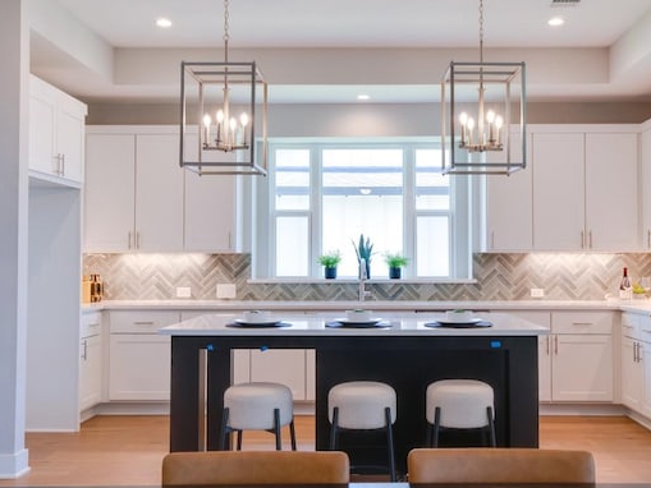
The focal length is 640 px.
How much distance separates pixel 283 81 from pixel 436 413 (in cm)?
321

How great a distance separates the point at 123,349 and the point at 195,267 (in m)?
1.01

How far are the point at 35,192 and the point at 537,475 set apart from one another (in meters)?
4.61

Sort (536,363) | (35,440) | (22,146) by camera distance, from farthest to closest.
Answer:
(35,440) → (22,146) → (536,363)

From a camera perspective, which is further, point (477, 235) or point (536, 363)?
point (477, 235)

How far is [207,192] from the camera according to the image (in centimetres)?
574

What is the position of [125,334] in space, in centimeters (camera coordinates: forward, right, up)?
(550, -170, -77)

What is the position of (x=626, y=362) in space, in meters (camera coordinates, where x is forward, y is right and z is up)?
(5.12, 2.47, -0.97)

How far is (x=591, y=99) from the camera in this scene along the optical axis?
18.7 feet

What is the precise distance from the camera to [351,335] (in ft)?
10.9

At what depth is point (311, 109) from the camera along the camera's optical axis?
19.5ft

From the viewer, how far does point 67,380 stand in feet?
16.3

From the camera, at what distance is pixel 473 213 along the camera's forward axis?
5935 millimetres

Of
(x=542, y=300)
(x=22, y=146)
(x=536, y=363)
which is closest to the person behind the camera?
(x=536, y=363)

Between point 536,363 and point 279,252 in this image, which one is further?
point 279,252

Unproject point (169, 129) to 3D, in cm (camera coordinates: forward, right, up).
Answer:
(571, -138, 102)

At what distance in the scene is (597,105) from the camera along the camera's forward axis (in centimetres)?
582

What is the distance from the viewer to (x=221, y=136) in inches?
133

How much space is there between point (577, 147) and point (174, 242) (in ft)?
12.1

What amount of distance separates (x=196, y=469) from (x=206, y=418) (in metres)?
2.54

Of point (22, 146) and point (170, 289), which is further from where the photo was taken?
point (170, 289)

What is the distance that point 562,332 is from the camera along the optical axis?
529 cm

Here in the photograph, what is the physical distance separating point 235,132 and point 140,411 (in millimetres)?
3296
